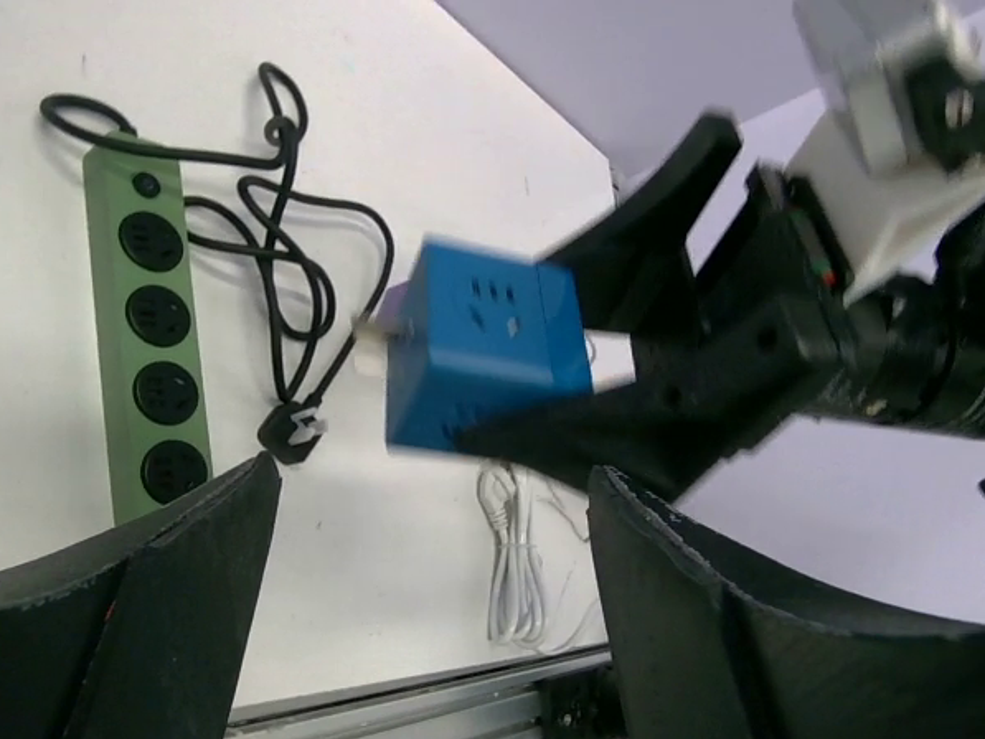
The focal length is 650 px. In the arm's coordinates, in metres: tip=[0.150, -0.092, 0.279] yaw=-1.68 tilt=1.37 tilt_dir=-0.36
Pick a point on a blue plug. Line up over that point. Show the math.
Blue plug: at (487, 345)
Spot straight below the gripper: (25, 562)
Offset right in the image ≈ 0.044 m
Offset up in the image ≈ 0.055 m
Image right, in the arm's axes = (cos(yaw), sin(yaw)) = (cos(-1.68), sin(-1.68)) = (-0.109, -0.994)
Image up, in the arm's axes = (-sin(yaw), cos(yaw)) = (0.994, -0.109)
Move = offset right × image right + offset up × image up = 0.044 × (-0.109, -0.994) + 0.055 × (0.994, -0.109) = (0.050, -0.050) m
New position = tip + move = (0.150, -0.092) + (0.050, -0.050) = (0.200, -0.142) m
Length of the move = √(0.050² + (-0.050)²) = 0.071 m
Lined up before the move (within 0.02 m)? 0.071 ≥ 0.02, so no
